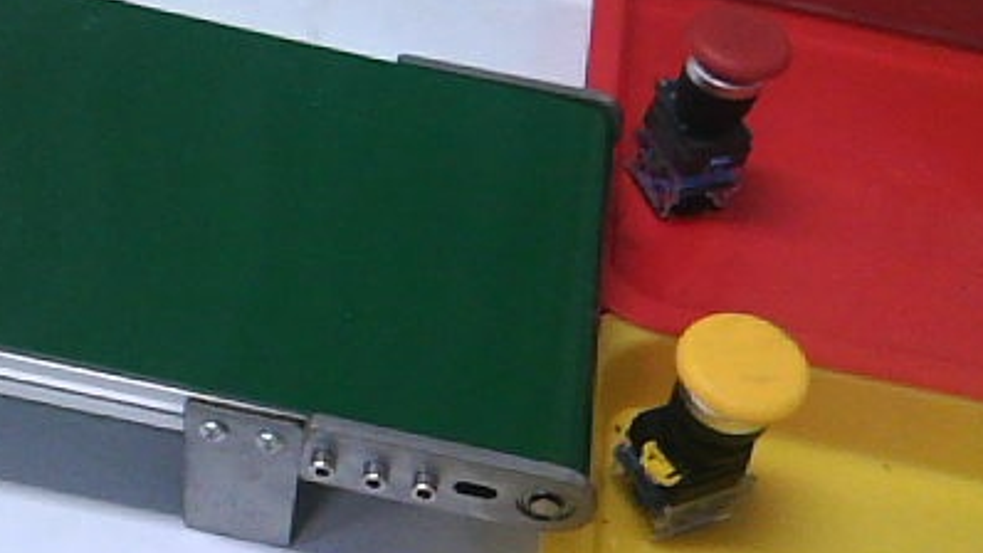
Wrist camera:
Q1. Horizontal direction for moving the red button at (742, 45) to the red tray at (947, 218)? (left/right)
[1] right [2] left
A1. [1] right

Q2. Is the width of the red button at (742, 45) smaller than 5 cm?
[1] Yes [2] No
A2. [1] Yes

Q3. Which way in the image, up or down, should the robot move the red button at (742, 45) to put it at the yellow button at (742, 371)?
[1] down [2] up
A3. [1] down

Q4. Direction check: does moving the red tray at (947, 218) to the yellow button at (742, 371) mean going left or right in the image?
[1] left [2] right
A4. [1] left

